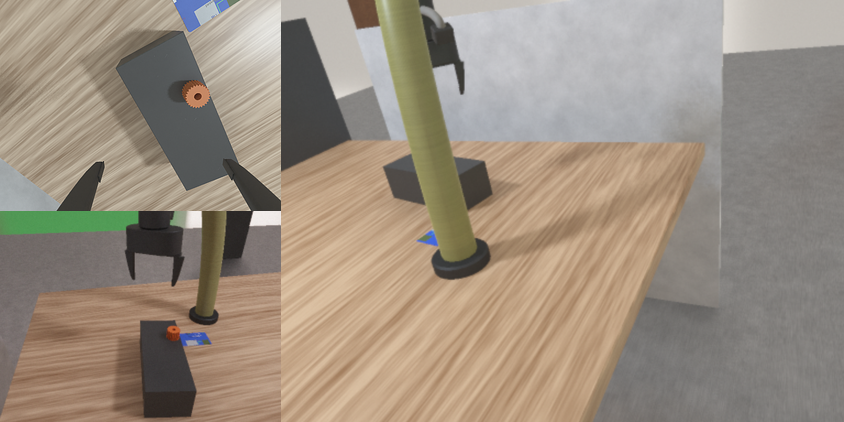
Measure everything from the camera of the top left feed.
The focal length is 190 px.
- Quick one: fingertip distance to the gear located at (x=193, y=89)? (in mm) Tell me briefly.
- About 115 mm.
